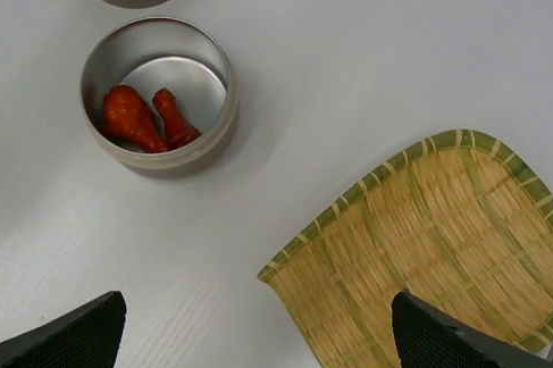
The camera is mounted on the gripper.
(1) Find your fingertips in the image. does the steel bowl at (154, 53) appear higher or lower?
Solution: In the image, the steel bowl at (154, 53) appears higher than the fingertips.
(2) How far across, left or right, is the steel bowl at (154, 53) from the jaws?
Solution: Something like 3.4 inches left.
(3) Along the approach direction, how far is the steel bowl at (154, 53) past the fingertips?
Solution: Approximately 10.4 inches.
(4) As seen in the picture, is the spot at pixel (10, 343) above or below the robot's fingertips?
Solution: The spot at pixel (10, 343) appears below the robot's fingertips in the picture.
